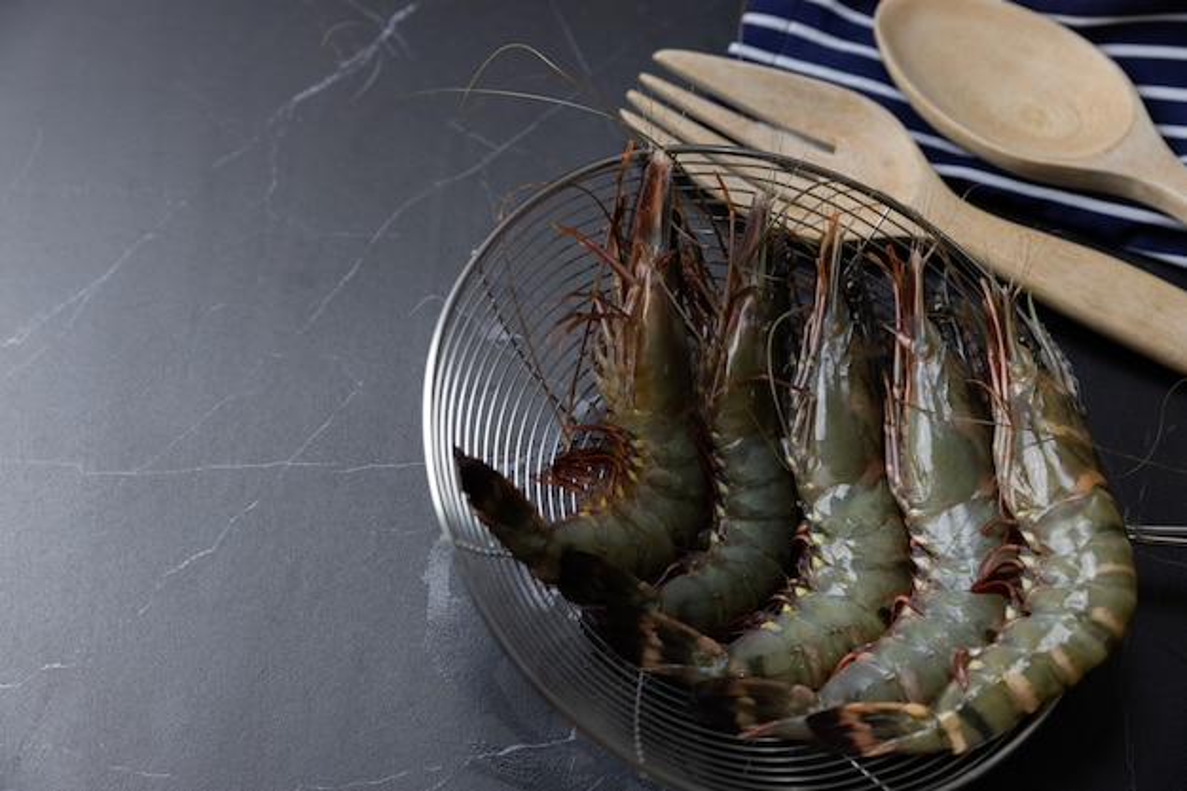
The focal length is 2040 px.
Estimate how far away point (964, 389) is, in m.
0.685
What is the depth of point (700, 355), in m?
0.711
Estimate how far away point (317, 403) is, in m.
0.730
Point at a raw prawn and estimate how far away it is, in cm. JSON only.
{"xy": [935, 526], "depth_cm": 66.7}
